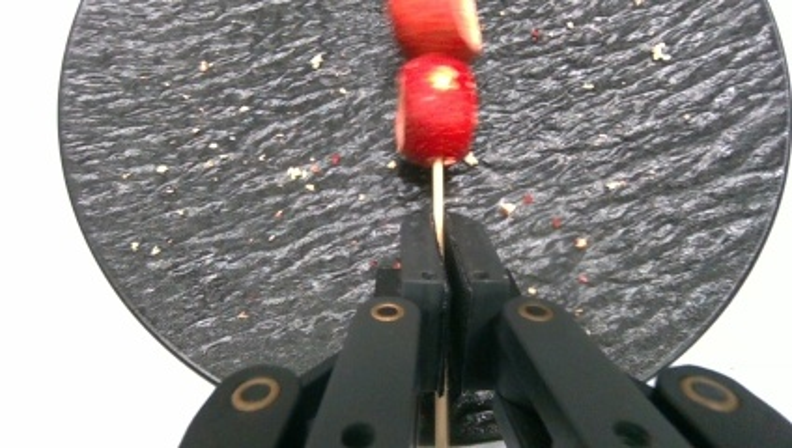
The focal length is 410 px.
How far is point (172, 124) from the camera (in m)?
0.118
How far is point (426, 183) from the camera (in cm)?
12.1
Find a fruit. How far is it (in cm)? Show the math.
Location: (436, 79)
Edge pixels: (436, 55), (436, 159)
Apparent size = 159 − 55 = 104 px
Real size ≈ 2.8 cm
Depth = focal length × real size / apparent size = 410 × 2.8 / 104 = 11.0 cm
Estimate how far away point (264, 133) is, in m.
0.123
